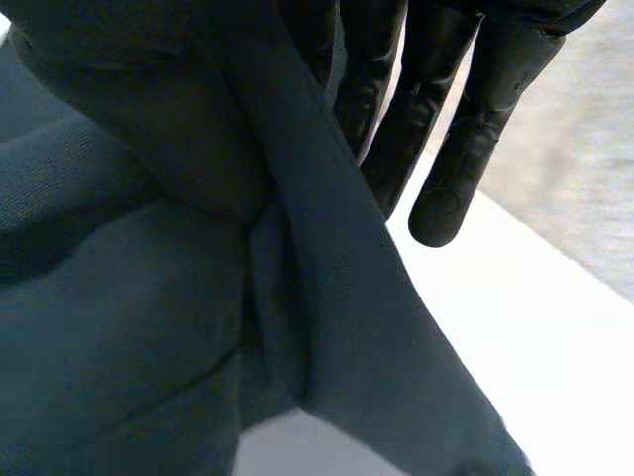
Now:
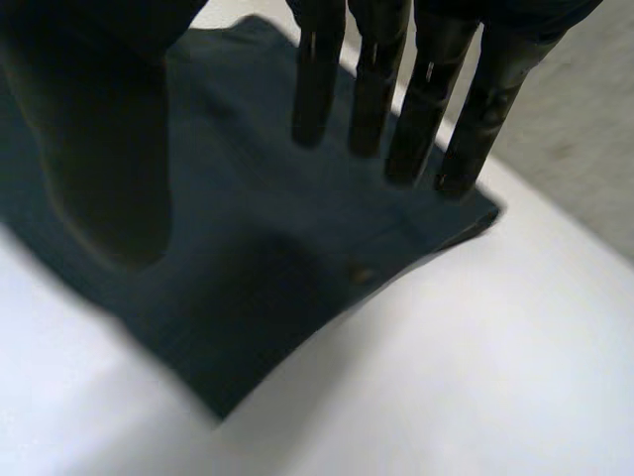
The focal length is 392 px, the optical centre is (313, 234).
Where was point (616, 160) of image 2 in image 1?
out of view
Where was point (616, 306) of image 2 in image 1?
out of view
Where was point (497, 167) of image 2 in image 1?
[580, 274]
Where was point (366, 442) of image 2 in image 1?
out of view
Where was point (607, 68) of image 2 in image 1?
out of view
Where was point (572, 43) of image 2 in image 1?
out of view
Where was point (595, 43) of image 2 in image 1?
out of view
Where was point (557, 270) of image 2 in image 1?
out of view
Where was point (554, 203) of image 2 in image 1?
out of view
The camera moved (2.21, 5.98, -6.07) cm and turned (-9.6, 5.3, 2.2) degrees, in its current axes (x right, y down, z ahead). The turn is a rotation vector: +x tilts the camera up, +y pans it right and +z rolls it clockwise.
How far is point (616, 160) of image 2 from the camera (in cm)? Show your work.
Match in image 1: out of view, so can't triangulate
Depth by eye ≈ 56.6 cm
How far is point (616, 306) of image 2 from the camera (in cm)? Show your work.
Match in image 1: out of view, so can't triangulate
Depth by eye ≈ 46.6 cm
